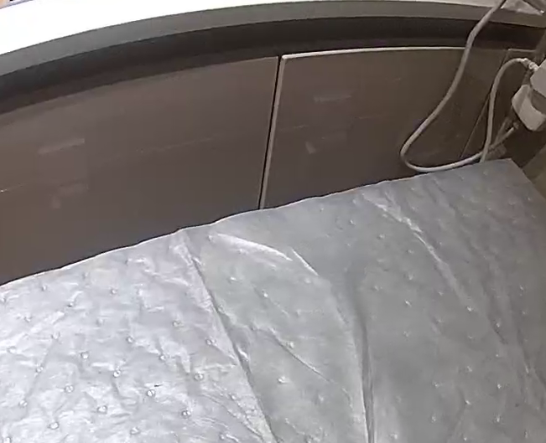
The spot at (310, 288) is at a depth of 39cm.
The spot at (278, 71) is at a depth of 45cm.
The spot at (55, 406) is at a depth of 30cm.
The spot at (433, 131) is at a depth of 60cm.
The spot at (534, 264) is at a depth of 45cm.
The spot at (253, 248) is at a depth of 41cm.
